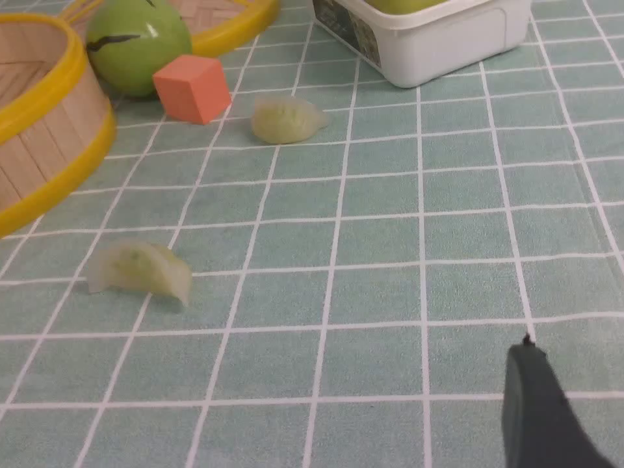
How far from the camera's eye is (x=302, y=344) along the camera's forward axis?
28.7 centimetres

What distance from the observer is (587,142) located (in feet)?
1.192

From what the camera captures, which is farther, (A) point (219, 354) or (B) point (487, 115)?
(B) point (487, 115)

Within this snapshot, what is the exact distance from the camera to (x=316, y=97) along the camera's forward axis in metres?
0.461

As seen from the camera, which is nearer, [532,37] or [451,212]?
[451,212]

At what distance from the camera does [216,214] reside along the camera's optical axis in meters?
0.375

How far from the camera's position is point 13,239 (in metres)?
0.392

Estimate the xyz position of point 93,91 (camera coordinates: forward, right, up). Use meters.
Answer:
(0.425, -0.152, 0.100)

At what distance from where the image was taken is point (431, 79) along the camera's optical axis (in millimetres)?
451

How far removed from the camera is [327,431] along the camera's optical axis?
0.823 ft

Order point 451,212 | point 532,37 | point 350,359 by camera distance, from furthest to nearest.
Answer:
point 532,37, point 451,212, point 350,359

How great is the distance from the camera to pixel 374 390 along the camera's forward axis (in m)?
0.261

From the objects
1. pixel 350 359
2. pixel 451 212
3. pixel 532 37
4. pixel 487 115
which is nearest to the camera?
pixel 350 359

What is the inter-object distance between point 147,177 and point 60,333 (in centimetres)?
13.4

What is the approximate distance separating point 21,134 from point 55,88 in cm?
3.6

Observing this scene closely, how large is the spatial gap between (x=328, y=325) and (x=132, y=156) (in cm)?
22.8

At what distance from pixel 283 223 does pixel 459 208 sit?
10.5cm

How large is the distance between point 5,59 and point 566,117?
0.421 meters

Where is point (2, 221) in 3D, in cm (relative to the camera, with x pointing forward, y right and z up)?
(39.0, -19.6, 0.8)

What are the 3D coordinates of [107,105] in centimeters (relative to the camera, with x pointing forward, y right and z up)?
(45.3, -15.2, 9.6)

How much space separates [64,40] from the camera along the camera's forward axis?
42.6 centimetres

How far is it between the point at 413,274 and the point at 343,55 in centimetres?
26.5

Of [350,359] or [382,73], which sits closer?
[350,359]
